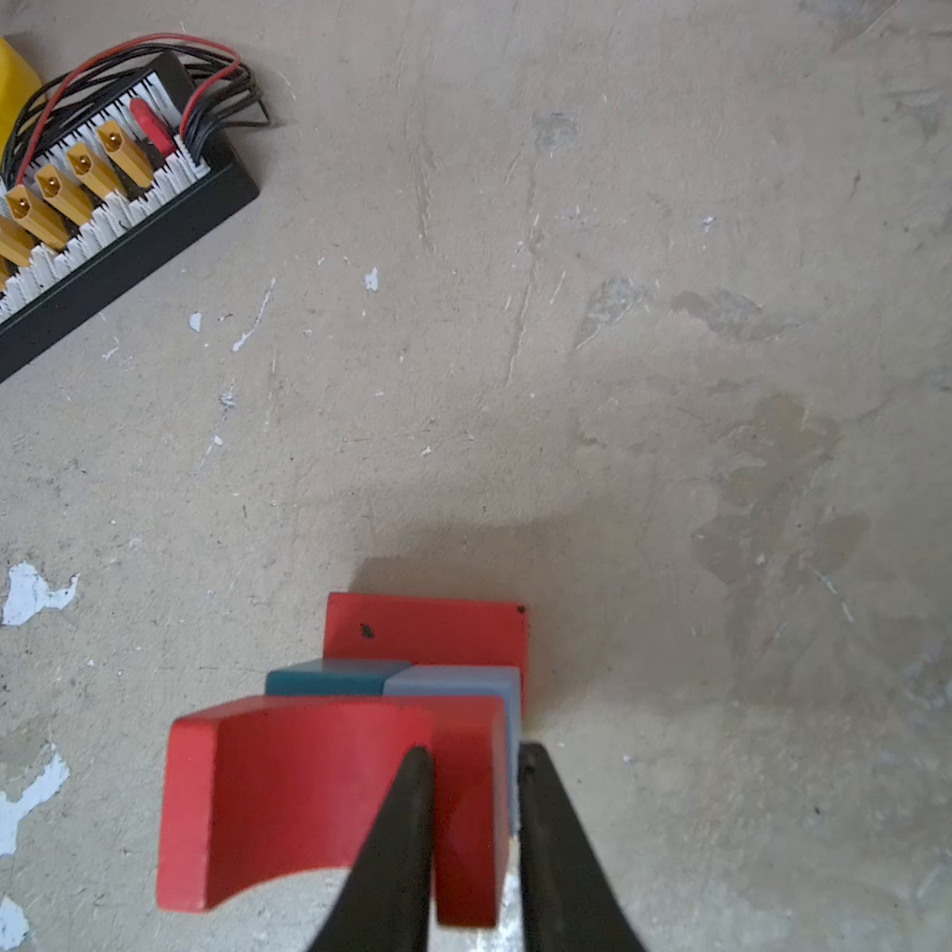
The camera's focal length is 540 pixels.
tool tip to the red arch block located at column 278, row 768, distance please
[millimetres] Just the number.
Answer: 36
